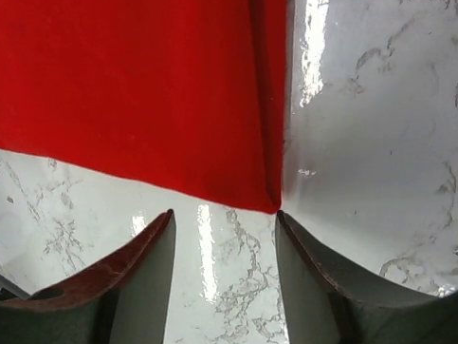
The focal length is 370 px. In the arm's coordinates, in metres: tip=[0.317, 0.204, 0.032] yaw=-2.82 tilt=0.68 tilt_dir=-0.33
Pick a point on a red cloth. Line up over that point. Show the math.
Red cloth: pixel (127, 60)
Where the gripper would land: (241, 207)
Error right in the image: about -0.053 m
Error up in the image: about 0.058 m
Image right, in the arm's axes = (cos(yaw), sin(yaw)) = (cos(-2.82), sin(-2.82)) = (-0.949, -0.316)
Image up, in the arm's axes = (-sin(yaw), cos(yaw)) = (0.316, -0.949)
Move = error right * image right + error up * image up = -0.053 * (-0.949, -0.316) + 0.058 * (0.316, -0.949) = (0.069, -0.038) m
New position = tip + move = (0.317, 0.204) + (0.069, -0.038) = (0.386, 0.166) m
Distance to move = sqrt(0.069^2 + (-0.038)^2) = 0.079 m
Lined up before moving (within 0.02 m)? 0.079 >= 0.02, so no
